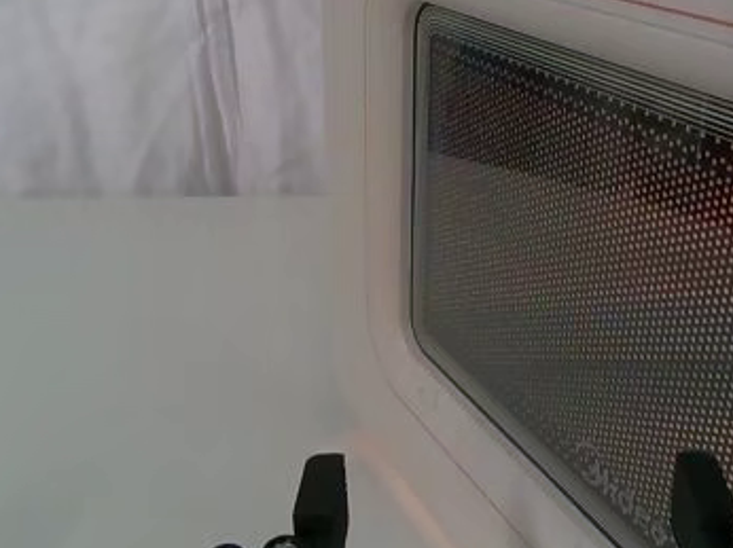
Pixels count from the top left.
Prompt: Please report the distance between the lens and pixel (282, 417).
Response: 40.5 cm

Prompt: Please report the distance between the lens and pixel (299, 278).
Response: 52.4 cm

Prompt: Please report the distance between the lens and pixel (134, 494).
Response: 36.7 cm

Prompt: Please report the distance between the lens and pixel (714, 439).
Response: 20.0 cm

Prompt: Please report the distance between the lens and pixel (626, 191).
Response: 20.5 cm

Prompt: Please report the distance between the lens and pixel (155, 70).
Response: 65.9 cm

